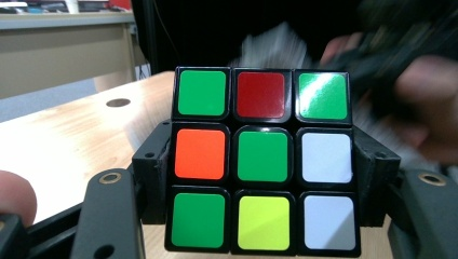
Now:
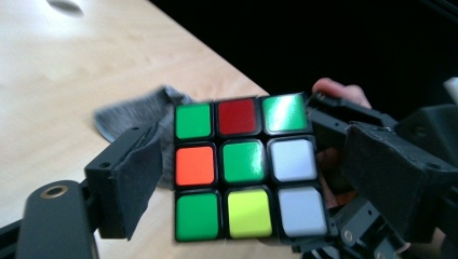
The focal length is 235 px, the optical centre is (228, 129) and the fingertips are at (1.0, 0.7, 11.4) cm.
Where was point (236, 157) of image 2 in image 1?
[254, 149]
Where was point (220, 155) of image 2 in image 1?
[235, 145]
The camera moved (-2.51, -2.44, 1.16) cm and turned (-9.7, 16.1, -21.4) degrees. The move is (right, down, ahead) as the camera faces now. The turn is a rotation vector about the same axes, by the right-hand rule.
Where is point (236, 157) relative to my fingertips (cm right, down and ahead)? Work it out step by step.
Match in image 1: (254, 149)
Lens distortion: small
Corrected for the turn = (254, 149) rotated by (9.7, -16.1, 21.4) degrees = (187, 106)
Parallax in y = 106 - 157 = -51 px
Pixels from centre = 106 - 129 = -23 px
Depth = (focal length * move down - pixels from centre * move ahead) / parallax = (235 * (-2.44) - (-23) * 1.16) / (-51) = (-573.4 - (-26.68)) / (-51) = -546.72 / (-51) = 10.7 cm
Right of the camera = (x - centre x) * depth / focal length = (236 - 228) * 10.7 / 235 = 0.4 cm
Down from the camera = (y - centre y) * depth / focal length = (157 - 129) * 10.7 / 235 = 1.3 cm
From the fingertips = (right, down, depth) - fingertips = (0.4, 1.3, 10.7) - (1.0, 0.7, 11.4) = (-0.6, 0.6, -0.7) cm
If I closed now, would that point be between the fingertips? yes
